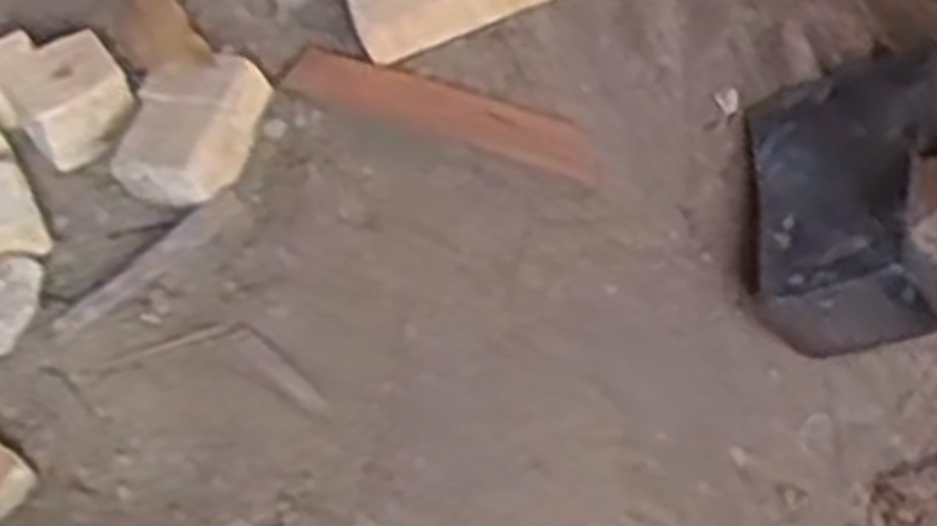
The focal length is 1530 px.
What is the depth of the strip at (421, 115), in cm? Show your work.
Edges: (292, 64), (598, 159)
Actual size ≈ 12.5 cm
Size in pixels = √((598 - 292)² + (159 - 64)²) = 320 px
Depth = focal length × actual size / size in pixels = 1530 × 12.5 / 320 = 59.8 cm
